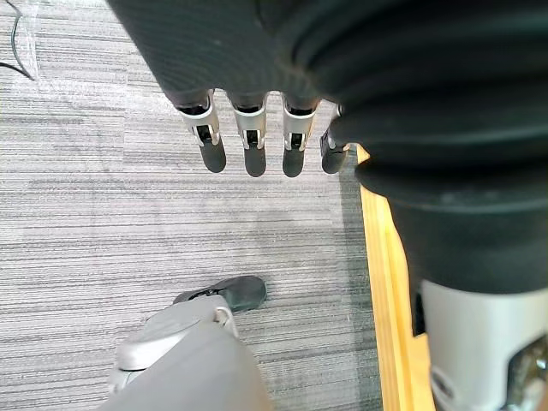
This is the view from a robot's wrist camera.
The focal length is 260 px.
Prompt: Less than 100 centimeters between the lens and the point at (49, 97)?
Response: yes

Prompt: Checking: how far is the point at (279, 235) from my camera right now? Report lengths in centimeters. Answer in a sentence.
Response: The point at (279, 235) appears at a camera distance of 59.2 centimeters.

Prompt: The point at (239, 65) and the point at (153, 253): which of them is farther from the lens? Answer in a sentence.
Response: In terms of distance to the camera, between the point at (239, 65) and the point at (153, 253) the larger belongs to the point at (153, 253).

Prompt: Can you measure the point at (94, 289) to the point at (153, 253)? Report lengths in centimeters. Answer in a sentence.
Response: The distance separating the point at (94, 289) and the point at (153, 253) is roughly 12.1 centimeters.

